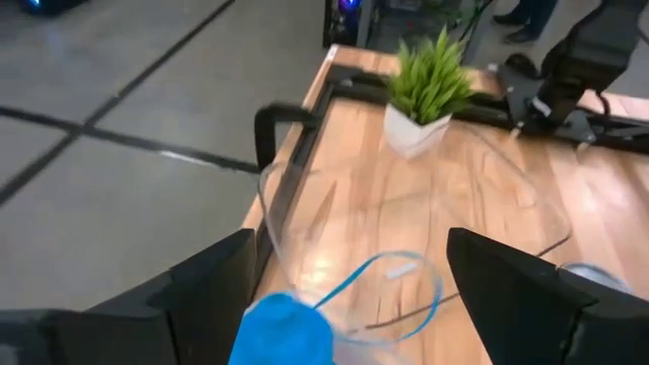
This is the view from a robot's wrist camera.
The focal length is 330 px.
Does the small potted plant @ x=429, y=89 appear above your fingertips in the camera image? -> Yes.
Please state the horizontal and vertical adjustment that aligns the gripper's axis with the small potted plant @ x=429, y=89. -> The alignment correction needed for the small potted plant @ x=429, y=89 in the tool frame is 11.4cm to the right and 2.9cm up.
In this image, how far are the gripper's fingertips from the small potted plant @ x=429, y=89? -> Distance from the claw tips to the small potted plant @ x=429, y=89 is estimated at 33.9cm.
